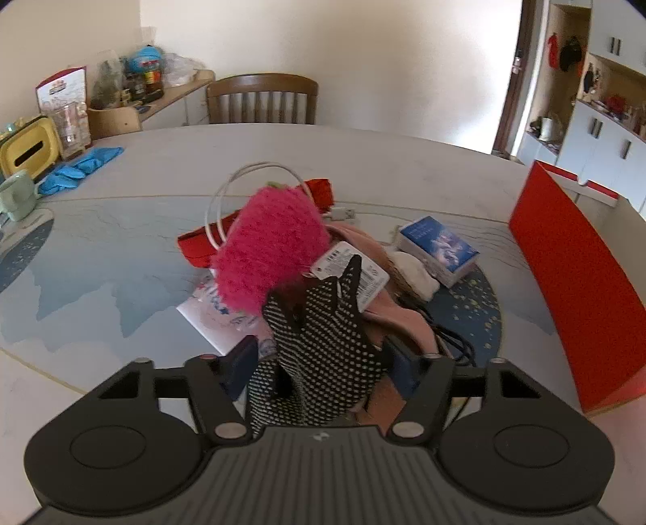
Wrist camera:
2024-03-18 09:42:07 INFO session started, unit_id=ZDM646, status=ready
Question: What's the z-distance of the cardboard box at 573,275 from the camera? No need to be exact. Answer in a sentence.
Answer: Relative to the camera, the cardboard box at 573,275 sits at a depth of 22 cm.

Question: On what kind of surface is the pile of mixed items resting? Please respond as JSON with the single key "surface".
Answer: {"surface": "table"}

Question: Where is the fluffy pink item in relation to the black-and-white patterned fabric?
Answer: Behind the patterned fabric

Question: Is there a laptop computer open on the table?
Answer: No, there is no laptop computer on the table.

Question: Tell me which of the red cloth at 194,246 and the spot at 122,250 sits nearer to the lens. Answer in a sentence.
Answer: Of the red cloth at 194,246 and the spot at 122,250, the camera is closer to the red cloth.

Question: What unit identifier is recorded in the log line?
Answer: The unit identifier recorded in the log line is ZDM646.

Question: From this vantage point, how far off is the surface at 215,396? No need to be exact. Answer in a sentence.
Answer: Looking through the camera, the surface at 215,396 is about 7 cm away.

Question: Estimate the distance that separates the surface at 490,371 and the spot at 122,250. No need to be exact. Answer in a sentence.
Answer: The actual distance between the surface at 490,371 and the spot at 122,250 is close to 37 cm.

